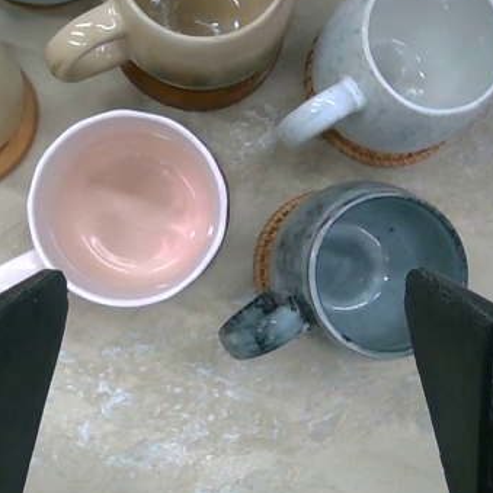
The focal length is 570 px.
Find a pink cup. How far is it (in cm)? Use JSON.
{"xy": [128, 211], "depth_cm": 34.1}
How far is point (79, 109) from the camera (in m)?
0.35
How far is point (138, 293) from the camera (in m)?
0.27
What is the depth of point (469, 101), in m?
0.30
